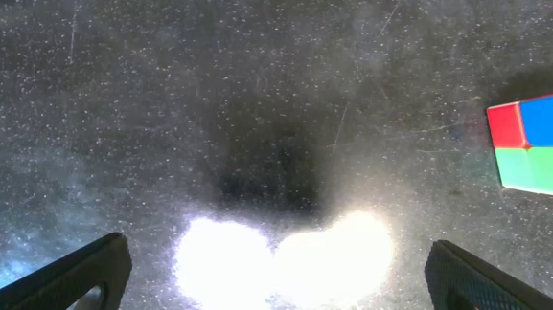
Prompt: what's the side-to-side gap from the fingers to the cube
(Unit: cm) Just the number. Count right as positive.
Response: 13.4

Prompt: Estimate how much forward motion is left before the fingertips draw even with the cube. (Unit: cm) Just the number.
Response: 8.2

